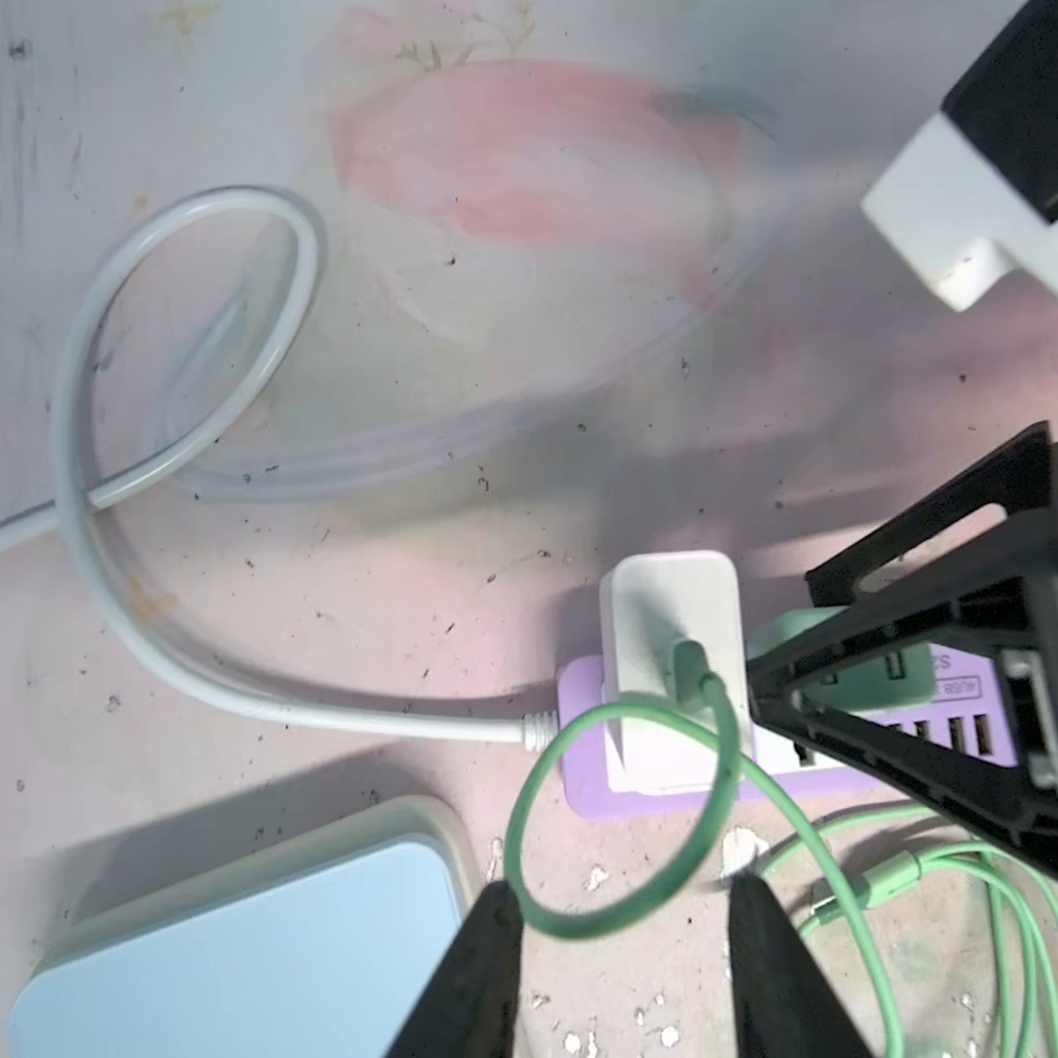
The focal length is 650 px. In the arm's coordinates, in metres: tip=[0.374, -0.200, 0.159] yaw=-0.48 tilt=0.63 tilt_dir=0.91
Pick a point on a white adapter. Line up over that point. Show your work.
White adapter: at (676, 619)
Where the gripper would land: (576, 743)
Error right in the picture ≈ 0.023 m
Error up in the picture ≈ 0.037 m
Picture right, in the arm's axes = (cos(yaw), sin(yaw)) = (cos(-0.48), sin(-0.48)) = (0.887, -0.462)
Picture up, in the arm's axes = (-sin(yaw), cos(yaw)) = (0.462, 0.887)
Move = error right * picture right + error up * picture up = 0.023 * (0.887, -0.462) + 0.037 * (0.462, 0.887) = (0.037, 0.022) m
Goal = tip + move = (0.374, -0.200) + (0.037, 0.022) = (0.411, -0.178) m
Distance to move = sqrt(0.037^2 + 0.022^2) = 0.043 m
Lined up to begin with (within 0.02 m)? 0.043 >= 0.02, so no
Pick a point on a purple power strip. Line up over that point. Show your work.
Purple power strip: at (583, 793)
Where the gripper would land: (576, 743)
Error right in the picture ≈ 0.003 m
Error up in the picture ≈ -0.014 m
Picture right, in the arm's axes = (cos(yaw), sin(yaw)) = (cos(-0.48), sin(-0.48)) = (0.887, -0.462)
Picture up, in the arm's axes = (-sin(yaw), cos(yaw)) = (0.462, 0.887)
Move = error right * picture right + error up * picture up = 0.003 * (0.887, -0.462) + (-0.014) * (0.462, 0.887) = (-0.004, -0.014) m
Goal = tip + move = (0.374, -0.200) + (-0.004, -0.014) = (0.370, -0.214) m
Distance to move = sqrt((-0.004)^2 + (-0.014)^2) = 0.015 m
Lined up to begin with (within 0.02 m)? 0.015 < 0.02, so yes
